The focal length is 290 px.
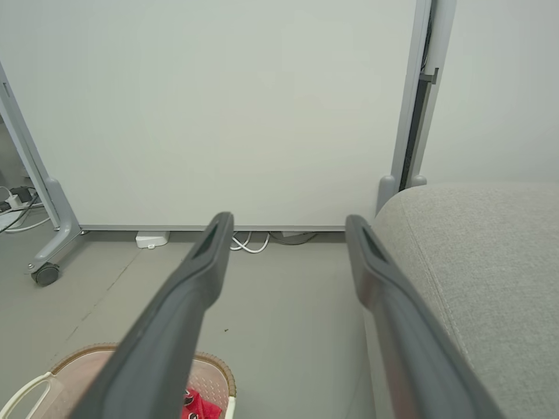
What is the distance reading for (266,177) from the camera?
755 millimetres

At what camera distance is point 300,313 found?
66.2cm

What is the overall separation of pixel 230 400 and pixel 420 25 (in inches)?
28.89

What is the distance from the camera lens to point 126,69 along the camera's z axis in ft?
2.11

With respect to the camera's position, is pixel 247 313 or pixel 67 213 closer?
pixel 247 313

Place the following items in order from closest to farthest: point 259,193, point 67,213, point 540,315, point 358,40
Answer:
1. point 540,315
2. point 358,40
3. point 259,193
4. point 67,213

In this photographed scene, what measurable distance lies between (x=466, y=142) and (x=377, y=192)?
243 mm

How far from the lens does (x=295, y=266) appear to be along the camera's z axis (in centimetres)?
80.1

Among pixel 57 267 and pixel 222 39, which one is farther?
pixel 57 267

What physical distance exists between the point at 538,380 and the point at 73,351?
77.9 cm

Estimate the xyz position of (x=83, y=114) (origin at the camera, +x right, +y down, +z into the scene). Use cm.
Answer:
(-48.7, -23.5, 70.9)

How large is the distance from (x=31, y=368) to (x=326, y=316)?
0.63 m

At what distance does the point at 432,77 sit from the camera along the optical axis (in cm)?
59.2

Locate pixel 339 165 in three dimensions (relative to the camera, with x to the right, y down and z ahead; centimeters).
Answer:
(15.2, -11.3, 72.2)

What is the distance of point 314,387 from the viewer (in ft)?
1.70

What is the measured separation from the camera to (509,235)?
0.999 feet

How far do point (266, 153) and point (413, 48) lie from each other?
0.40m

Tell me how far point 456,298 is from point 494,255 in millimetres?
72

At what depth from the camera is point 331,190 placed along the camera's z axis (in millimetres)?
760

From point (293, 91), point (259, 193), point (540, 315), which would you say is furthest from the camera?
point (259, 193)

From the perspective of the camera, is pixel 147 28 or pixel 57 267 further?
pixel 57 267

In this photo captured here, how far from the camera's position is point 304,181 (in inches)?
29.68

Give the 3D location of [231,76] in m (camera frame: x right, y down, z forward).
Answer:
(-0.108, -0.297, 0.633)
